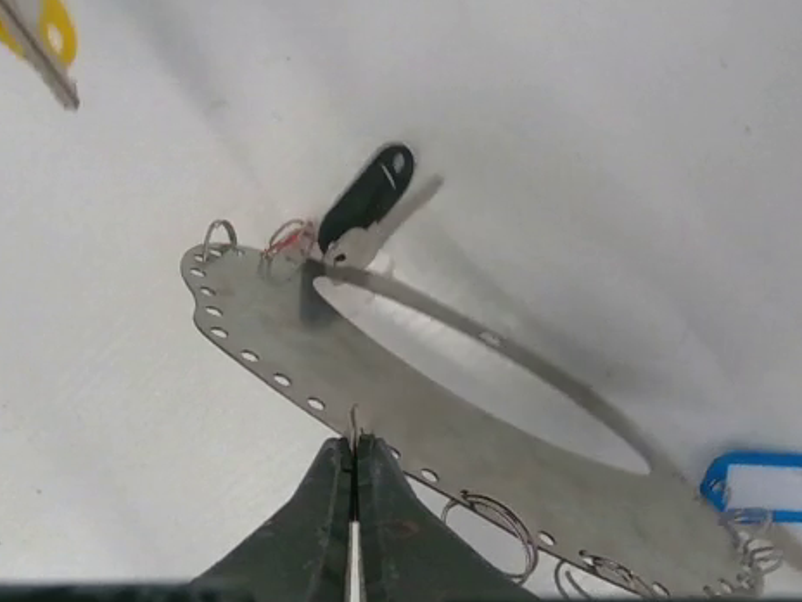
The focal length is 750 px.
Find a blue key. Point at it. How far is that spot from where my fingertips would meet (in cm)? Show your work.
Where the fingertips would meet: pixel (355, 456), depth ≈ 14.9 cm
Blue key: pixel (778, 485), depth ≈ 24.9 cm
Ahead = object depth - fingertip depth = 24.9 - 14.9 = 10.0 cm
Right of the fingertips ≈ 14.1 cm
Down from the fingertips ≈ 2.2 cm
Distance = √(ahead² + right² + down²) = √(10.0² + 14.1² + 2.2²) = 17.4 cm
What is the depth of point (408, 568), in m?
0.08
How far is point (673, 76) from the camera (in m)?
0.25
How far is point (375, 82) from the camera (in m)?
0.28
